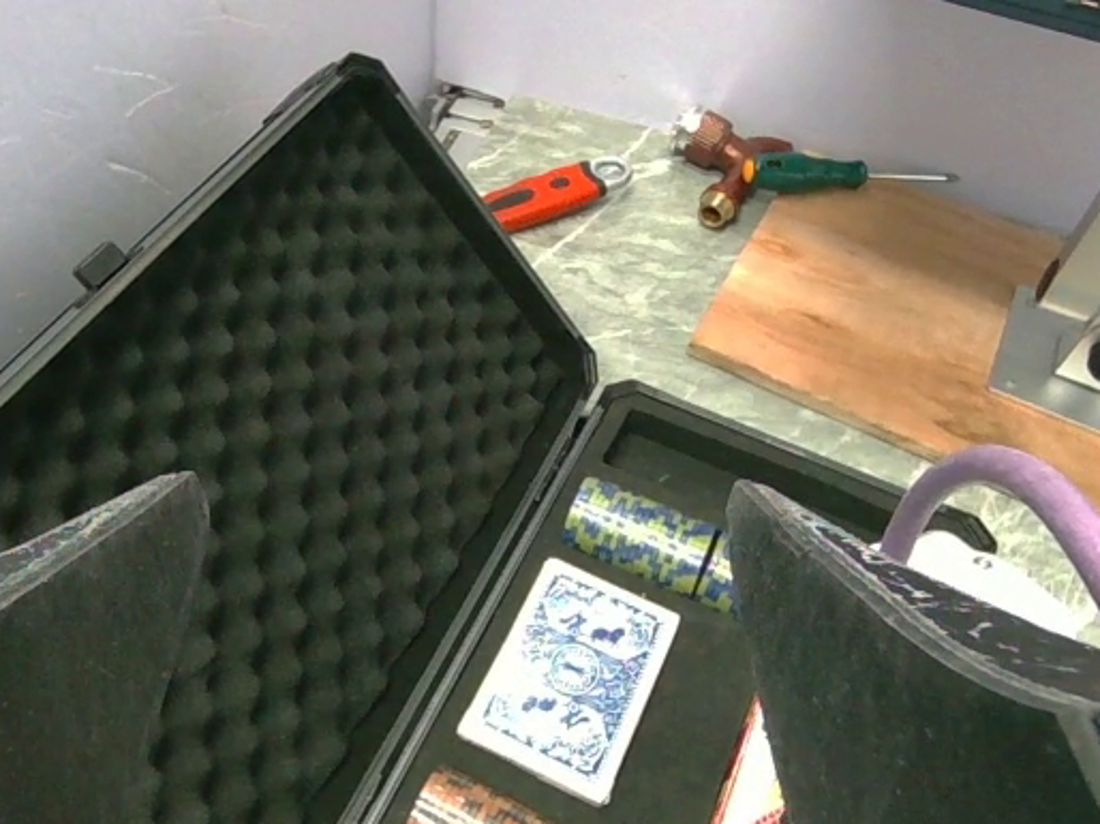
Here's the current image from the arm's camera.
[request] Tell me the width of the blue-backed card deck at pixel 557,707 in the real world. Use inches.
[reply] 2.5
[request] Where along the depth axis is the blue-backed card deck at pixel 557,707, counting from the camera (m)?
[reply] 0.388
